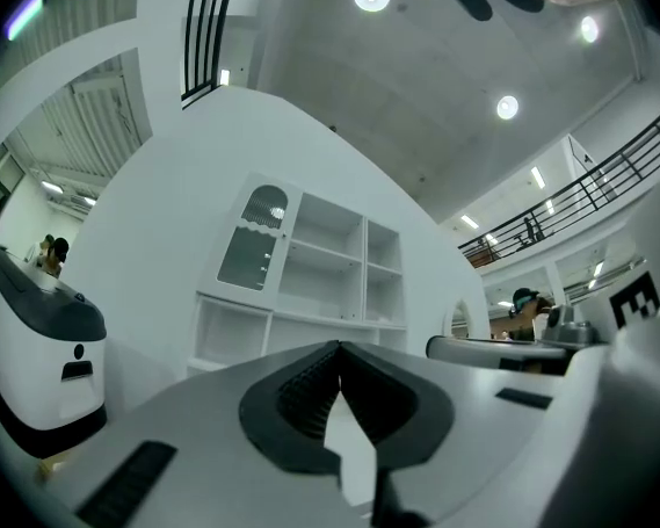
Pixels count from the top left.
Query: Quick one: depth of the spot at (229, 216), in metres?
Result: Approximately 0.698 metres
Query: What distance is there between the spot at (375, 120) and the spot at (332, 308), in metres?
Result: Approximately 4.943 metres
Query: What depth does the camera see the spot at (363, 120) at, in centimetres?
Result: Approximately 369.7 centimetres
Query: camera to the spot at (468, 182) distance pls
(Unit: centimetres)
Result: Approximately 433.1 centimetres
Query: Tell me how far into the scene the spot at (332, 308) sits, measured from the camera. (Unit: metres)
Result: Approximately 1.000 metres
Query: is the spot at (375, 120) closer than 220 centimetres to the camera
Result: No
